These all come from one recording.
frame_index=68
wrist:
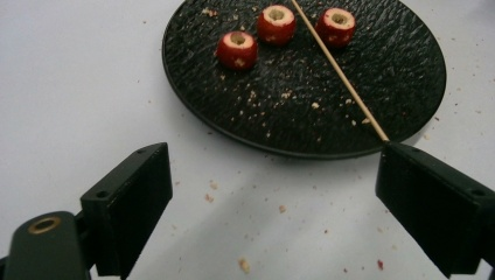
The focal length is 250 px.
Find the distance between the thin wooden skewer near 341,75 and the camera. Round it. ~19 centimeters.
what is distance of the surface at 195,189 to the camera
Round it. ~15 centimeters.
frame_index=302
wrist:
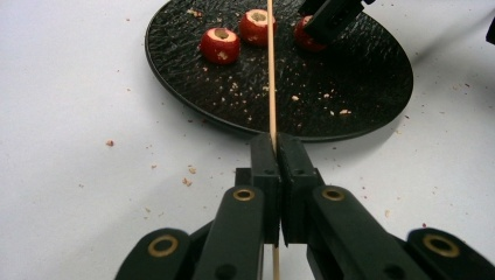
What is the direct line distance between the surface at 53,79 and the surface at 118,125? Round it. ~7 centimeters.
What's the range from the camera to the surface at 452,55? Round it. ~26 centimeters.
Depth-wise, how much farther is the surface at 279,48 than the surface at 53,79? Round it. ~4 centimeters.
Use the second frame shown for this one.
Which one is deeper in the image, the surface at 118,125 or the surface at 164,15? The surface at 164,15.
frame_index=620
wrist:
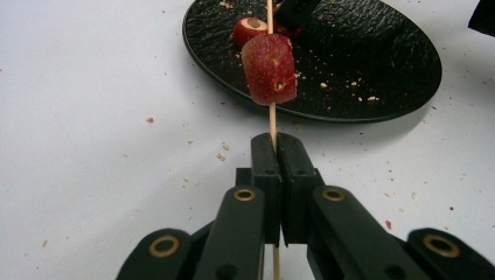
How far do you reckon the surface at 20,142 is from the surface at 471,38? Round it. ~41 centimeters.
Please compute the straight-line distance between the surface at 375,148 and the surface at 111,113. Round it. ~18 centimeters.
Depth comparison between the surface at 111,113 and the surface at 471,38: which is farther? The surface at 471,38.
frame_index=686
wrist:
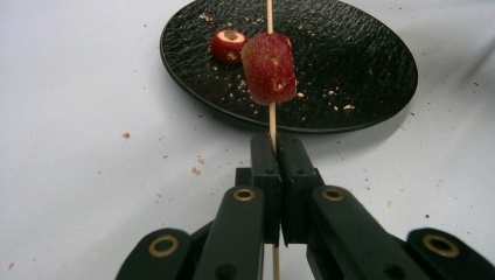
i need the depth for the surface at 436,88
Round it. ~22 centimeters.
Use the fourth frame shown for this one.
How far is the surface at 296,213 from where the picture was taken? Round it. ~7 centimeters.
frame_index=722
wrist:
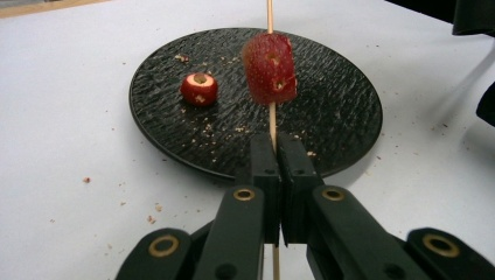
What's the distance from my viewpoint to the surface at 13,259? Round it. ~13 centimeters.
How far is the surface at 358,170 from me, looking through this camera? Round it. ~19 centimeters.
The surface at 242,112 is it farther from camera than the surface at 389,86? No.
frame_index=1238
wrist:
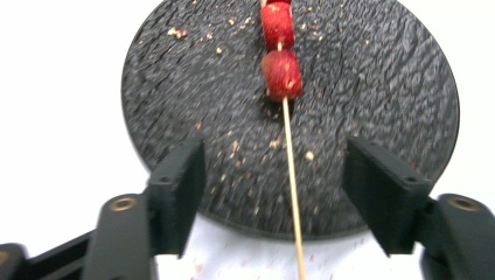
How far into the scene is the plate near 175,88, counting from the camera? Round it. ~16 centimeters.
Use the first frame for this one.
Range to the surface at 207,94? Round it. ~17 centimeters.
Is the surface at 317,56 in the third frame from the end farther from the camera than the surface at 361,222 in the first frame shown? Yes.
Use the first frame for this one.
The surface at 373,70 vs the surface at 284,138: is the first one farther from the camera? Yes.
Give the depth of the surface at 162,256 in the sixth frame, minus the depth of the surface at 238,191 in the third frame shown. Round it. 6 centimeters.
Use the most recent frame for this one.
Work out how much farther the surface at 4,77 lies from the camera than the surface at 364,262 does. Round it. ~4 centimeters.
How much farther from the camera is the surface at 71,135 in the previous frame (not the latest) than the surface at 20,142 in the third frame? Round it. 4 centimeters.
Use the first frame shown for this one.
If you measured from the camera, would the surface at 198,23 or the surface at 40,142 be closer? The surface at 40,142.
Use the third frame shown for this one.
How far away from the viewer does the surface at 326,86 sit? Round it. ~19 centimeters.
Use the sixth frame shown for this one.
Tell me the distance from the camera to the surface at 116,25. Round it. ~20 centimeters.
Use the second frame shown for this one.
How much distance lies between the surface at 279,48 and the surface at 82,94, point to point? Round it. ~16 centimeters.
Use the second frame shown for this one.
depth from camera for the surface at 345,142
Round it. ~17 centimeters.
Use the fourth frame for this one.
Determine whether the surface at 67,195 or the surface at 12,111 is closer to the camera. The surface at 67,195.
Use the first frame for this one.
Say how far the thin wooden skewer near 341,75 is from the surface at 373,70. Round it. ~3 centimeters.
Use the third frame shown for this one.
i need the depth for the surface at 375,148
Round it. ~17 centimeters.
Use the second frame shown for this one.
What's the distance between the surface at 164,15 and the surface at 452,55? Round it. ~29 centimeters.
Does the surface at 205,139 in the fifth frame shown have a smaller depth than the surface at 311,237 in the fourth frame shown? No.
